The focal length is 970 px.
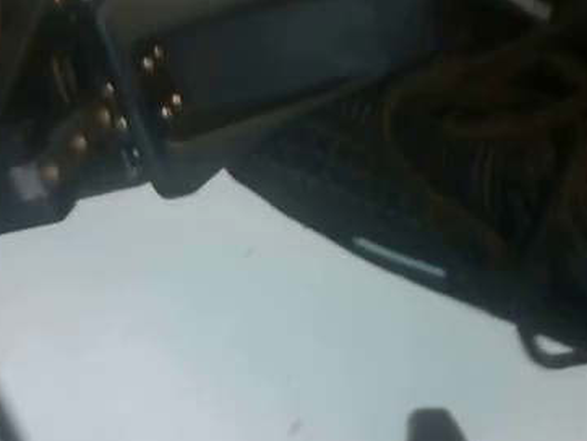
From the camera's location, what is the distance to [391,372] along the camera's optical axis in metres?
0.528

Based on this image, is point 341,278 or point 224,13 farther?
point 341,278

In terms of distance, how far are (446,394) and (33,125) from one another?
355 millimetres

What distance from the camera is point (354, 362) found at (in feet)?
1.787

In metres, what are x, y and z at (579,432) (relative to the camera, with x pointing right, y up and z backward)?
(0.137, -0.101, -0.457)

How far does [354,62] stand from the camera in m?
0.212

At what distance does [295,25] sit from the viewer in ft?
0.688

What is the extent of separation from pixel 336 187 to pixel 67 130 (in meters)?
0.059

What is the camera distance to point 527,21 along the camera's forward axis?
19.3 cm

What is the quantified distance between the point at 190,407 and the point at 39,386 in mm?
151

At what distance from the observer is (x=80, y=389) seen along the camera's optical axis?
0.677 meters

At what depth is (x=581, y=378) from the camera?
18.25 inches

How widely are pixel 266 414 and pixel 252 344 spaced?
45 mm

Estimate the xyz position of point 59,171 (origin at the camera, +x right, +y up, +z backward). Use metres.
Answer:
(-0.047, 0.010, -0.199)

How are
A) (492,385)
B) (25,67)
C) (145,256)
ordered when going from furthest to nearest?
1. (145,256)
2. (492,385)
3. (25,67)

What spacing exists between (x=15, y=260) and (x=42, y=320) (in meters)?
0.064

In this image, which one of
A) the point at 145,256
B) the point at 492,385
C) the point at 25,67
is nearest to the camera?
the point at 25,67

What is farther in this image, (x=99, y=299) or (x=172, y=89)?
(x=99, y=299)

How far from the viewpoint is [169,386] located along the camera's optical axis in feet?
2.054

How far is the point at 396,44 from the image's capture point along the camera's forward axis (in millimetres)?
209

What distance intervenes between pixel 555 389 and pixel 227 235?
0.802ft

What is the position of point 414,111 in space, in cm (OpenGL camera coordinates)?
(2.6, 2.3, -20.9)

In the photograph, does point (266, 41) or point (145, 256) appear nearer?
point (266, 41)
